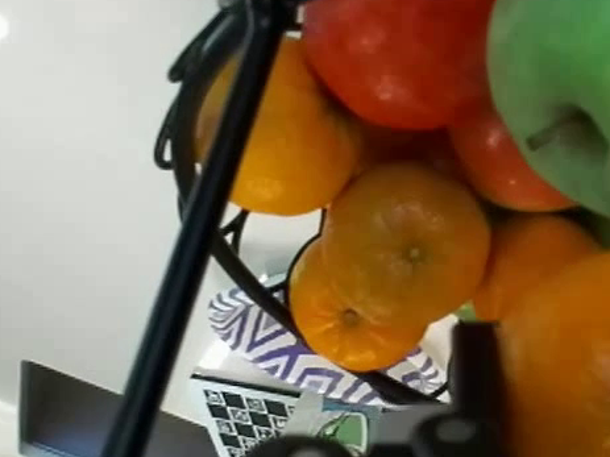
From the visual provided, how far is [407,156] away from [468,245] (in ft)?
0.119

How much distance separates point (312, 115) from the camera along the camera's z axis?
0.977 feet

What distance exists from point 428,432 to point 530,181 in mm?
185

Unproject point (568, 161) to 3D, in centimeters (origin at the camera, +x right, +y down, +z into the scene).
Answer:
(5.6, -1.4, 20.1)

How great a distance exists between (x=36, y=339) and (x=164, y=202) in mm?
402

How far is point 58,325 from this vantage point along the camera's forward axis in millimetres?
860

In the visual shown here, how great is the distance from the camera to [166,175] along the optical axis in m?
0.551

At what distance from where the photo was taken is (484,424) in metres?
0.124

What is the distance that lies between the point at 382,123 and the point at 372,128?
19 millimetres

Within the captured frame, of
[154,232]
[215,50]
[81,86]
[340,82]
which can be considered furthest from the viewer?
[154,232]

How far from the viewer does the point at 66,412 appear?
3.823ft

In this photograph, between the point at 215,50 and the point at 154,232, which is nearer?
the point at 215,50

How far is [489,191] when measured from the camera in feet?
1.011

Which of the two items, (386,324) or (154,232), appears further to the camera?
(154,232)

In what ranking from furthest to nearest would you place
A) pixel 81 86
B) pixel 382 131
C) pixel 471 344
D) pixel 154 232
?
pixel 154 232, pixel 81 86, pixel 382 131, pixel 471 344

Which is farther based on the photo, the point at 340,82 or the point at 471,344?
the point at 340,82

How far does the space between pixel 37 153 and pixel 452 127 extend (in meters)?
0.335

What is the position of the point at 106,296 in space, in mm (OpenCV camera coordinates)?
(-149, 53, 761)

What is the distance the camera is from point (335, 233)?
1.029 feet

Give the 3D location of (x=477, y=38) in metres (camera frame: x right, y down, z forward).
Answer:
(0.047, -0.052, 0.263)

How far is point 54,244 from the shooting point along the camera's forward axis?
0.691 metres

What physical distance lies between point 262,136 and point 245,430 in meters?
0.599

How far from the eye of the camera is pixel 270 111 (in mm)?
294
